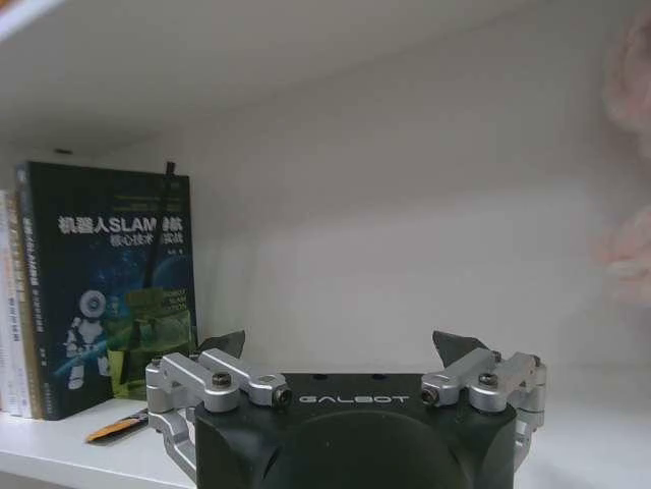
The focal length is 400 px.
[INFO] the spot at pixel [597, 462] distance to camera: 0.235 metres.
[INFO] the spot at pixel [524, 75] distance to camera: 0.358 metres.
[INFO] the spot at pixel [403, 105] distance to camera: 0.407 metres.
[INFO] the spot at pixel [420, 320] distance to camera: 0.412 metres.
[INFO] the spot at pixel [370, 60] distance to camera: 0.415 metres.
